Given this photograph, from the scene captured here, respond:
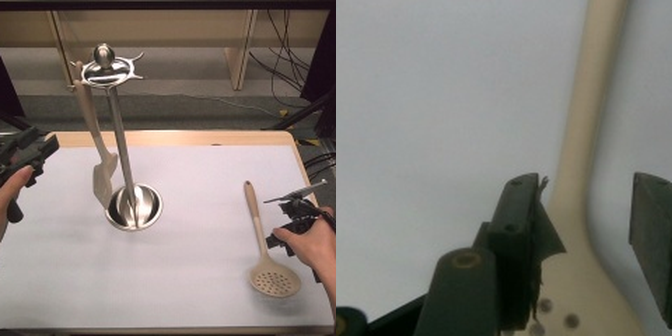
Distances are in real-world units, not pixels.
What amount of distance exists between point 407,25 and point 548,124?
8.6 centimetres

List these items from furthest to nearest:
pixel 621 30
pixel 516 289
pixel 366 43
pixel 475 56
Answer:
1. pixel 366 43
2. pixel 475 56
3. pixel 621 30
4. pixel 516 289

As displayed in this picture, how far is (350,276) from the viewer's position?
0.201 meters

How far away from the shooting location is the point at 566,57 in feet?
0.499

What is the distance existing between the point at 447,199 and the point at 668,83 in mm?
113

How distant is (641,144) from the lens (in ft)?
0.465

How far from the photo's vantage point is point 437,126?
0.176 metres

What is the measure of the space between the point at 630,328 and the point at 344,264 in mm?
152

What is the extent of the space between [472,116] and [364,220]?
0.266 ft

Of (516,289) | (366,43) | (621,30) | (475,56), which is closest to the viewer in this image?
(516,289)

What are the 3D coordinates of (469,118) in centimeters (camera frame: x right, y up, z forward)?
(-1.6, 2.3, 17.0)

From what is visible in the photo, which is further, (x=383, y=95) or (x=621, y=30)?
(x=383, y=95)

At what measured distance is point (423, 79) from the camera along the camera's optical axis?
0.178 metres

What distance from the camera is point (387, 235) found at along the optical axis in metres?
0.190

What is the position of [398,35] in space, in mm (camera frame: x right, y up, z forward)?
(-50, 64, 182)

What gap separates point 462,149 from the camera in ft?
0.565

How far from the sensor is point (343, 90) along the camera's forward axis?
19.5 centimetres

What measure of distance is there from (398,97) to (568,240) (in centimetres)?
10.9

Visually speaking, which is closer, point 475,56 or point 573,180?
point 573,180

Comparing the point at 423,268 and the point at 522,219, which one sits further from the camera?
the point at 423,268

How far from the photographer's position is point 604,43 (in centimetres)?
13.8

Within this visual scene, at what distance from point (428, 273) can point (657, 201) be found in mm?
133

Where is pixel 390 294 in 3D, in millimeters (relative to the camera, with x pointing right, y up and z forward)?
(-58, -66, 192)
